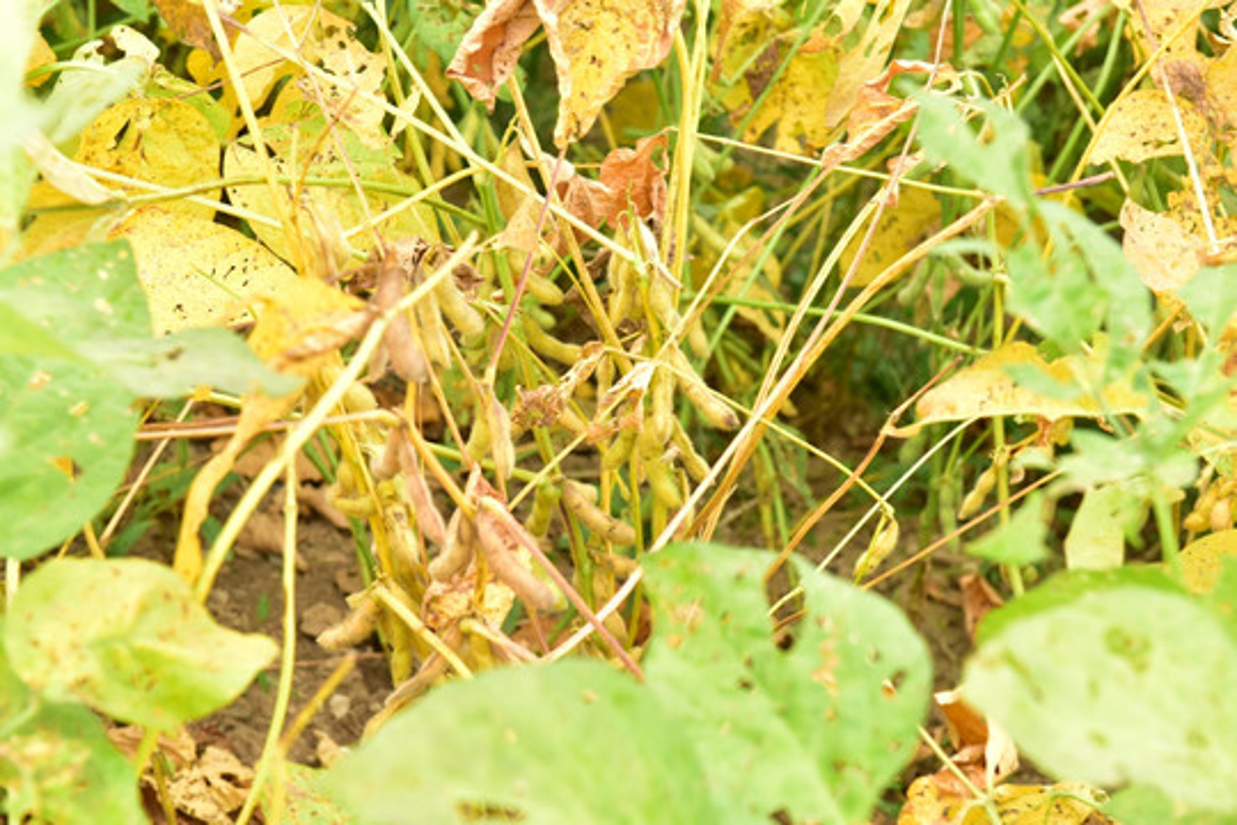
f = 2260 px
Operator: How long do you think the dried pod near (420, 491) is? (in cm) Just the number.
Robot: 4.5
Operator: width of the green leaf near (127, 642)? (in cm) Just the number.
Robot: 5.0
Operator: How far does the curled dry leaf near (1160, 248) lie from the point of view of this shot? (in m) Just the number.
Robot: 1.016
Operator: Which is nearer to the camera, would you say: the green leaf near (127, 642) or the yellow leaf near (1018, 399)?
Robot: green leaf
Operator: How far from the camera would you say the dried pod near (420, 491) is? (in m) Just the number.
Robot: 0.828
